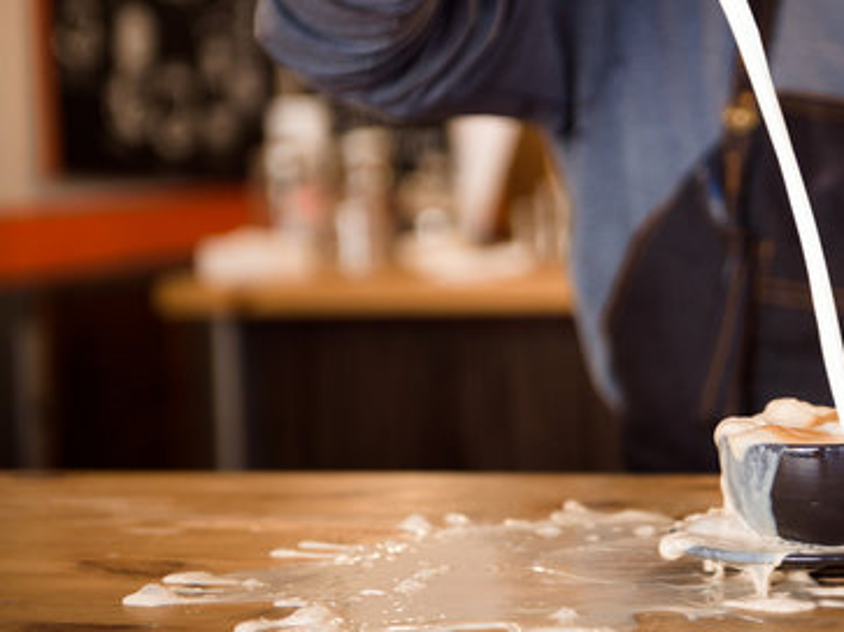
Query: How far is the blue long-sleeve shirt at 842,31 from where the picture was taken?
Result: roughly 1.47 m
Query: Please verify whether the lens is less than 2 m from the black coffee cup at 838,486. (Y/N)
Result: Y
Query: Taking depth into account, what's the distance between the pouring milk stream at 766,108 and the blue long-sleeve shirt at 842,31?
Result: roughly 0.38 m
Query: Depth-wise, which is further back, the pouring milk stream at 766,108 or the blurred bottle at 301,170?
Result: the blurred bottle
Query: Checking: how far is the point at 684,138 from my camera right now?
Result: roughly 1.45 m
Query: what depth is the point at 533,426 at
Result: roughly 2.34 m
Query: Camera distance of the point at 717,300?
Result: roughly 1.44 m
Query: Where along the depth axis is the point at 794,510, counting from the camera?
Result: roughly 1.04 m
